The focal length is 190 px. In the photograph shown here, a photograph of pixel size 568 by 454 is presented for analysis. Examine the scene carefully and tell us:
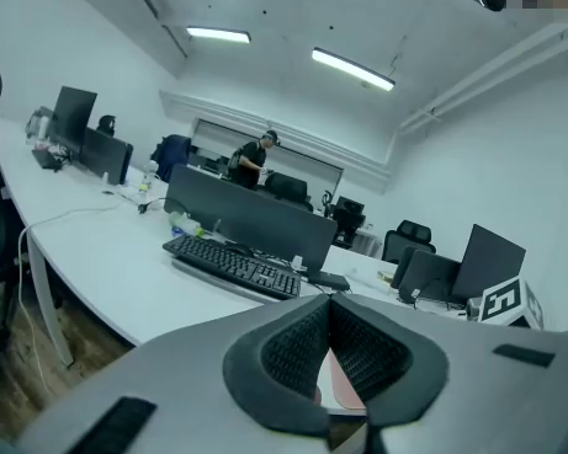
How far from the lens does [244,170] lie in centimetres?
254.3

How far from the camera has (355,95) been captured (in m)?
2.856

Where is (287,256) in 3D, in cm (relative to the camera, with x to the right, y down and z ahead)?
(1.5, 13.1, 82.9)

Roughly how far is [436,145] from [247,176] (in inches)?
113.96

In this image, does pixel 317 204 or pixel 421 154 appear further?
pixel 317 204

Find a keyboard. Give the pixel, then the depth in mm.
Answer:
[234,265], 602 mm

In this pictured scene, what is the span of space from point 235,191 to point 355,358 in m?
0.794

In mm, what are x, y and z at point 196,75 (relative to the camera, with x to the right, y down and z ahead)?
(-2167, -3274, 3349)

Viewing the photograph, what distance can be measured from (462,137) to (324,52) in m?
2.123

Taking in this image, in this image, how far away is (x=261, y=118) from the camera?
310.0cm

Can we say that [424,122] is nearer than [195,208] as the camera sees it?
No

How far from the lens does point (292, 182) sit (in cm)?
148.6

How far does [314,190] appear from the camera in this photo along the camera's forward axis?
3856mm

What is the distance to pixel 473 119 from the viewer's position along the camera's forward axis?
1.277m

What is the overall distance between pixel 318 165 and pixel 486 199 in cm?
310.2

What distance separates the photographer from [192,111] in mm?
3679

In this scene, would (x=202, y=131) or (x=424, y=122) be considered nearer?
(x=424, y=122)

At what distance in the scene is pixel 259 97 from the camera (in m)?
3.252
